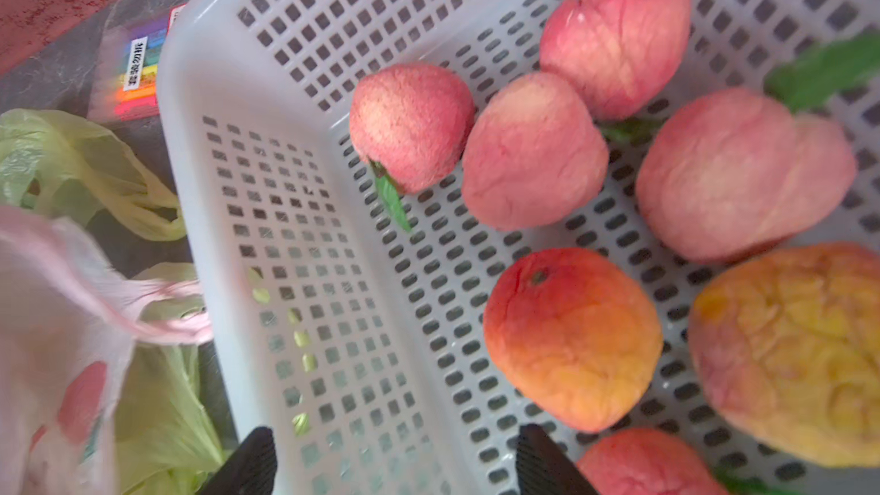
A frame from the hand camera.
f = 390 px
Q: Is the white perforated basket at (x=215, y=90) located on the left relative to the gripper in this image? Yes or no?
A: yes
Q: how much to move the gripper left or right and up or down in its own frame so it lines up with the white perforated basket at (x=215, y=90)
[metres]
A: left: 0.095 m and up: 0.058 m
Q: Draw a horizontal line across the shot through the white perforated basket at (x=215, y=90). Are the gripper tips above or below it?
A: below
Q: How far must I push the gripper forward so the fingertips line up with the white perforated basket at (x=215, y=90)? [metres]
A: about 0.153 m
